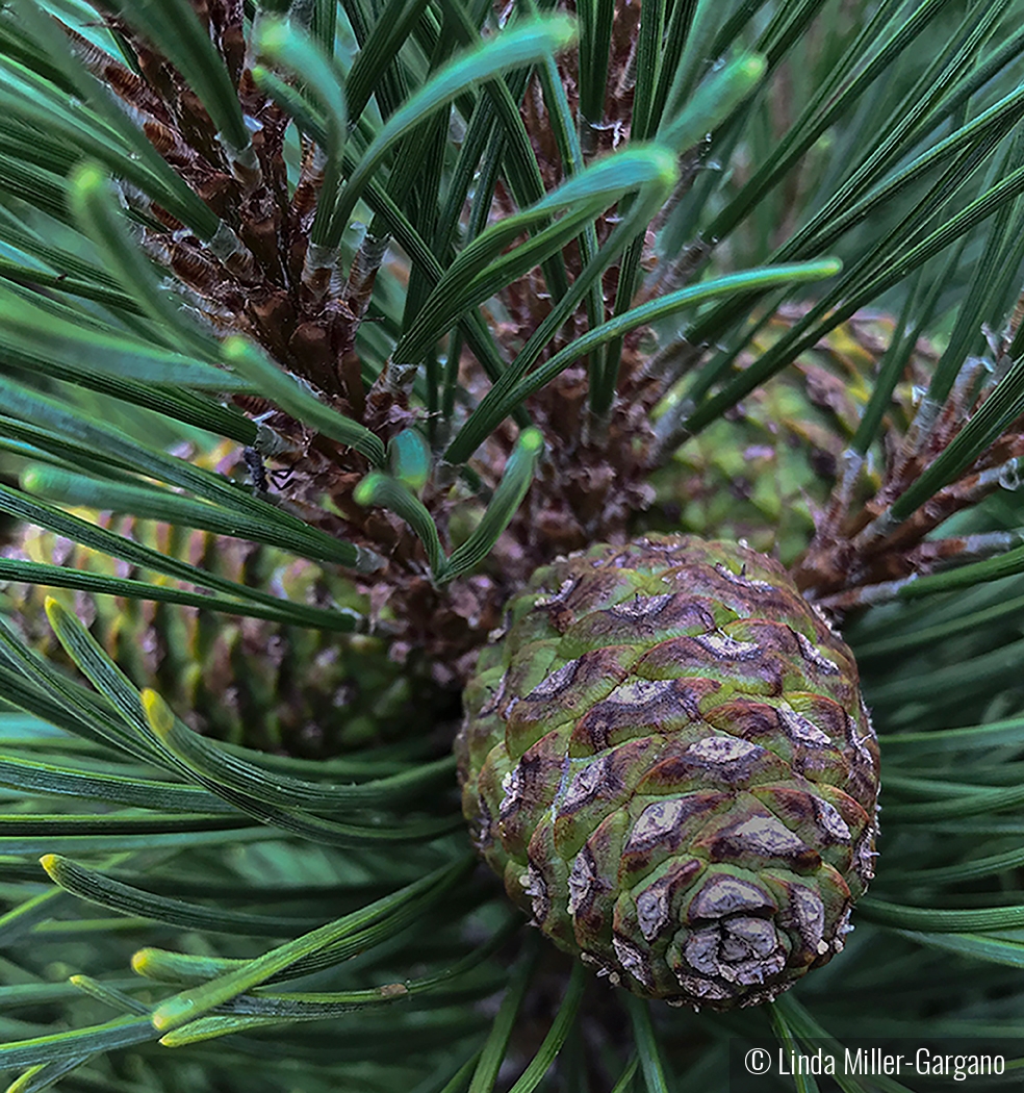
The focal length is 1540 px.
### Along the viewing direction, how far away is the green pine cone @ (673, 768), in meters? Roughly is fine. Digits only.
0.16

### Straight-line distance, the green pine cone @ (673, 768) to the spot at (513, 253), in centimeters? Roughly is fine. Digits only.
6

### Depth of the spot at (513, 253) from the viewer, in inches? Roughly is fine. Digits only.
6

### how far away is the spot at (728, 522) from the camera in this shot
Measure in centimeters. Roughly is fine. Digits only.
22

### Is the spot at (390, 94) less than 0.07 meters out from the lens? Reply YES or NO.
NO

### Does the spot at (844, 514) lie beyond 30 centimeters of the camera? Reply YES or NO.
NO

